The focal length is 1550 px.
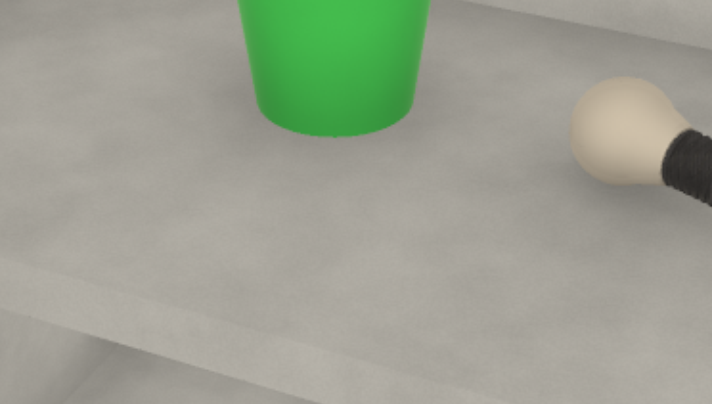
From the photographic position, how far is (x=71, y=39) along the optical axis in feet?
1.664

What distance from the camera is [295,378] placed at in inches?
14.95

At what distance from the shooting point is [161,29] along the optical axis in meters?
0.513

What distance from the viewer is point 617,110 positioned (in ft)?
1.361

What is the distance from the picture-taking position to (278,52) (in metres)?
0.441

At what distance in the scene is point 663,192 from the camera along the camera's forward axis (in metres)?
0.430

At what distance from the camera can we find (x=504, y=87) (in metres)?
0.481
